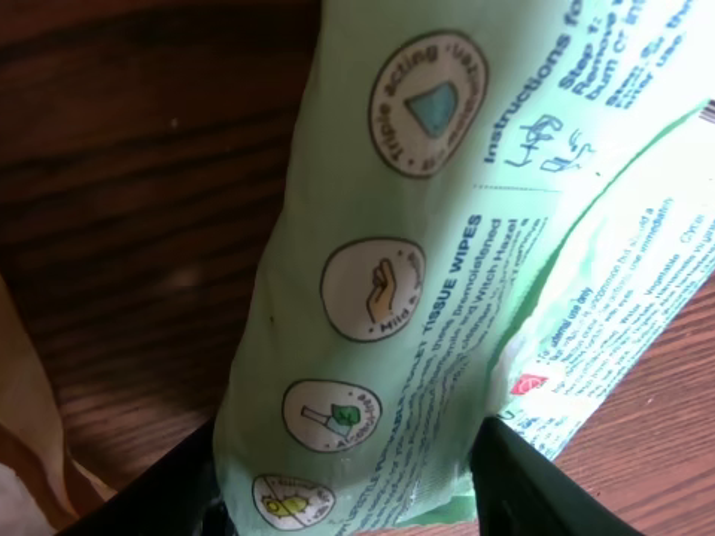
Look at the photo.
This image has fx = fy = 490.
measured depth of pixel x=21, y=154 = 6.7 cm
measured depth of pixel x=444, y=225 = 6.2 cm
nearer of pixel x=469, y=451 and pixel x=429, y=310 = pixel x=429, y=310
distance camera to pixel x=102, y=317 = 8.3 cm
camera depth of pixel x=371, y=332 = 6.8 cm
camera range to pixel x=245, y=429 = 7.6 cm
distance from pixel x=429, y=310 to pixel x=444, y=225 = 1.3 cm
